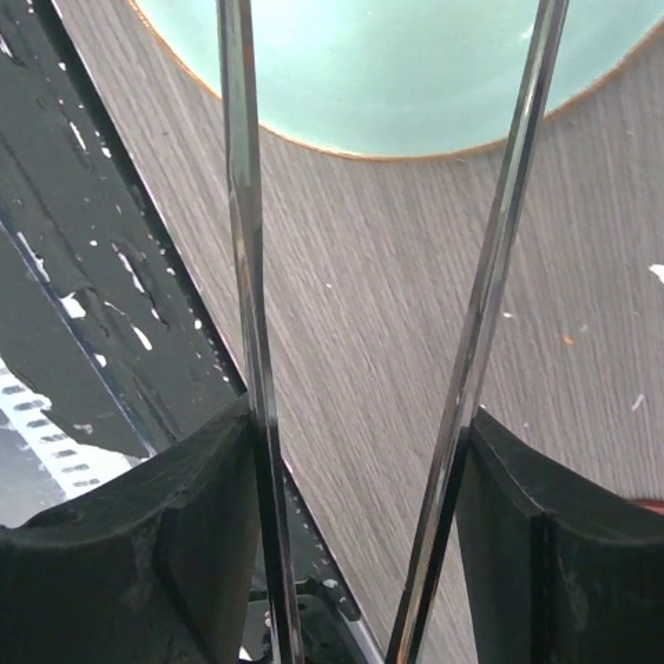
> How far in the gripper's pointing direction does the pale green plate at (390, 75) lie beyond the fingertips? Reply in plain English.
Approximately 0.116 meters.
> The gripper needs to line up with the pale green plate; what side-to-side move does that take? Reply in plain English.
I'd say 0.011 meters right.
